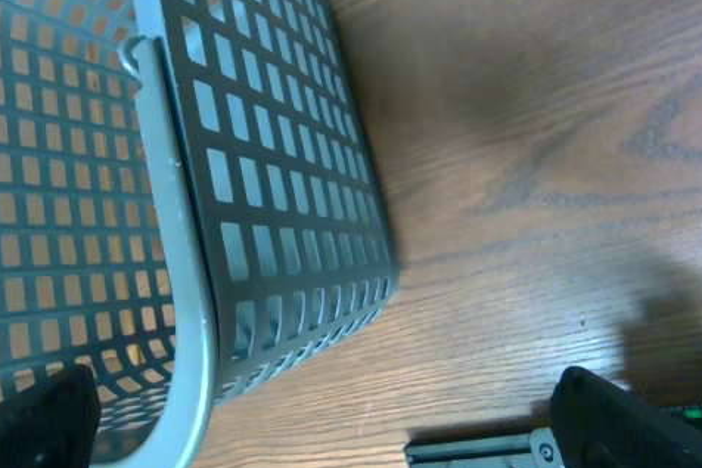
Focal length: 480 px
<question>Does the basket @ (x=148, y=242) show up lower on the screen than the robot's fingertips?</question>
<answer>No.</answer>
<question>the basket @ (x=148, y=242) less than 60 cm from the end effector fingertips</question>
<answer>Yes.</answer>
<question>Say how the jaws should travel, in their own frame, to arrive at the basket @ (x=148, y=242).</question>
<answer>Left 15.3 cm, down 13.0 cm, forward 30.3 cm.</answer>
